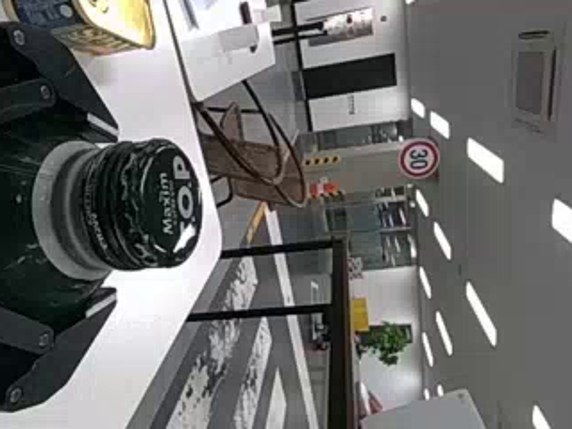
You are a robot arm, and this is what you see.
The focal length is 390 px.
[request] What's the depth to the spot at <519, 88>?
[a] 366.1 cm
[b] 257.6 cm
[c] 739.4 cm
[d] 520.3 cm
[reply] [a] 366.1 cm
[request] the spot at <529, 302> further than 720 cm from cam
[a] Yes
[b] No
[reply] [b] No
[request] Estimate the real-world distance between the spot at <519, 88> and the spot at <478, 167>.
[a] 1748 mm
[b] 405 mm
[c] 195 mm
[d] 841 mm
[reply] [a] 1748 mm
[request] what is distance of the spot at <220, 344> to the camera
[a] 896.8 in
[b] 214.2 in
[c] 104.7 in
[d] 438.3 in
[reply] [c] 104.7 in
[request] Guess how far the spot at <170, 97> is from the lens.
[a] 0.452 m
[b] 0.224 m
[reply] [a] 0.452 m
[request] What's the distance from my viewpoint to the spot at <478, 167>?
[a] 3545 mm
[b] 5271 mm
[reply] [b] 5271 mm
